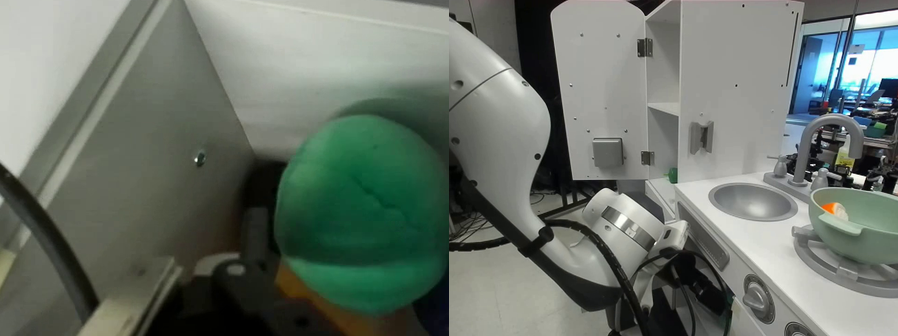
distance from the white cabinet @ (147, 162) to the green sponge @ (365, 213) is roughly 7.9 centimetres
distance from point (209, 124) to point (336, 125) is roughly 6.4 centimetres
distance from point (270, 81) to point (429, 152) is roughly 6.7 centimetres
distance from point (396, 33) to point (220, 53) is roughly 7.3 centimetres
Comparing the green sponge @ (365, 213) and the white cabinet @ (147, 162), the smaller distance from the camera belongs to the green sponge.
Looking at point (336, 125) and point (209, 124), the one further back is point (209, 124).
